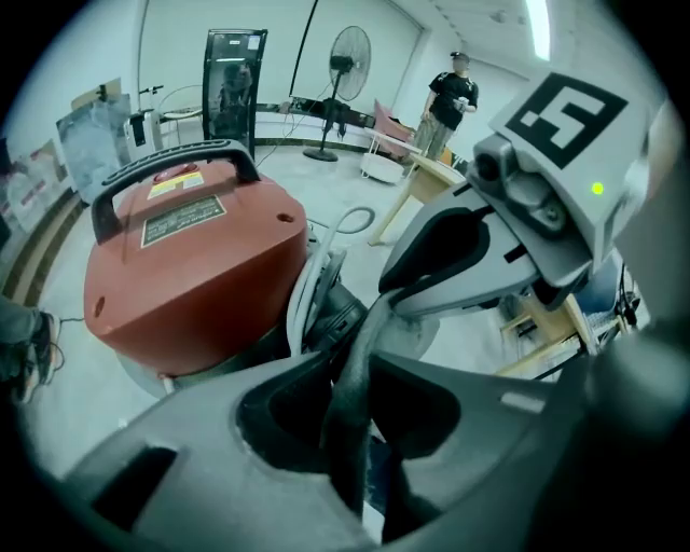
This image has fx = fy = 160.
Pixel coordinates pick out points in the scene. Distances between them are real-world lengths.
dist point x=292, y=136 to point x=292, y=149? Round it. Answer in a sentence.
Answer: The actual distance between point x=292, y=136 and point x=292, y=149 is close to 11 inches.
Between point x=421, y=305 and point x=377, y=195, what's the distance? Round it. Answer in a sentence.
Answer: A straight line from point x=421, y=305 to point x=377, y=195 would be 54 inches long.
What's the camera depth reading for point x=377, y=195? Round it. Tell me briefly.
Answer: The camera is separated from point x=377, y=195 by 51 inches.
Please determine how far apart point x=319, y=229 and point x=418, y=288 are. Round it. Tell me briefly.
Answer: distance from point x=319, y=229 to point x=418, y=288 is roughly 30 inches
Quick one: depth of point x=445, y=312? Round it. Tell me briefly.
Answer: Point x=445, y=312 is at a depth of 4 inches.
